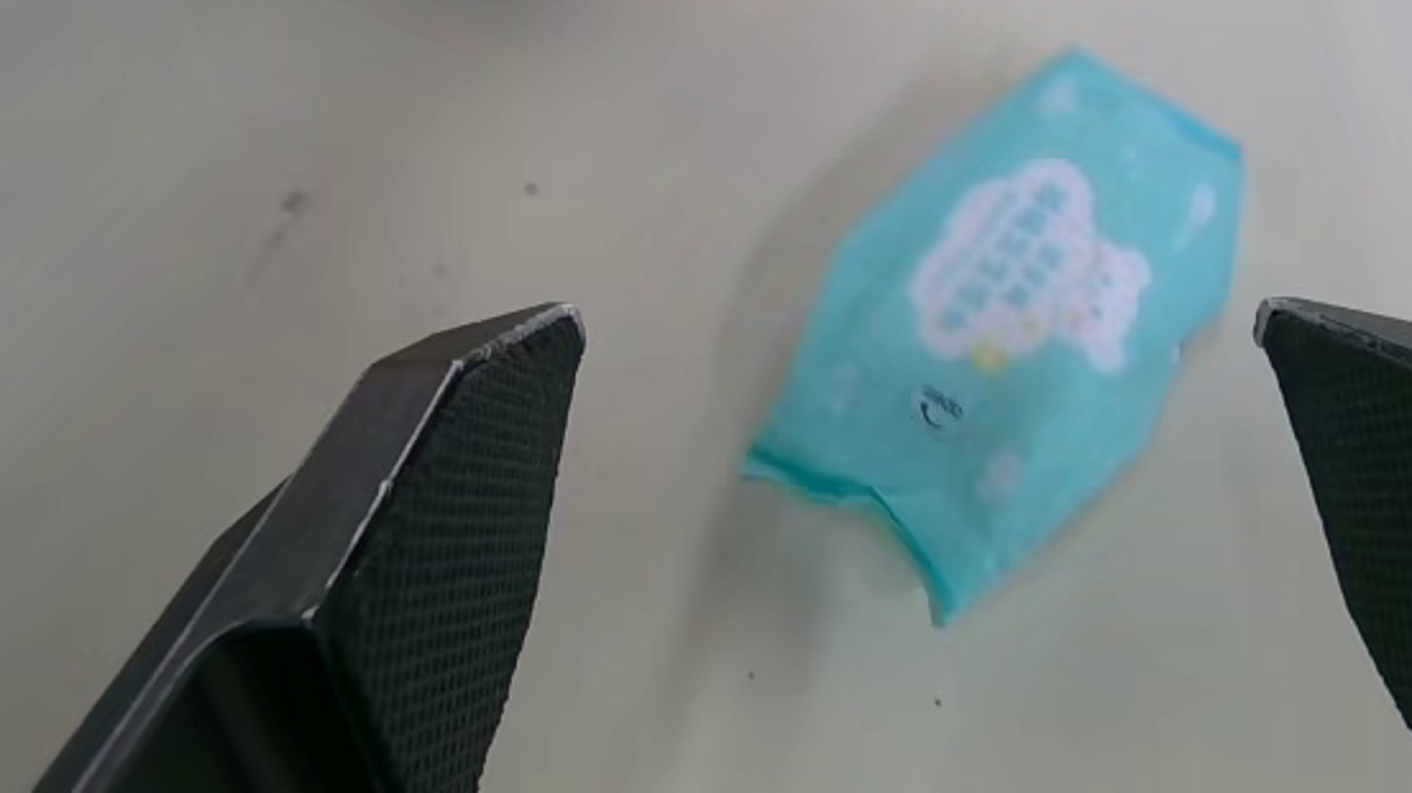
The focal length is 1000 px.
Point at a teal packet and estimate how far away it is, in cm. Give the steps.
Position in the image: (1004, 313)
Endpoints: (870, 214), (1150, 433)
Span in pixels = sqrt((1150 - 870)^2 + (433 - 214)^2) = 355 px
Actual span: about 5.6 cm
Depth = focal length * actual span / span in pixels = 1000 * 5.6 / 355 = 15.8 cm
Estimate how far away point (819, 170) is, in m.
0.179
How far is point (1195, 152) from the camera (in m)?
0.179
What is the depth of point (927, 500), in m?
0.139
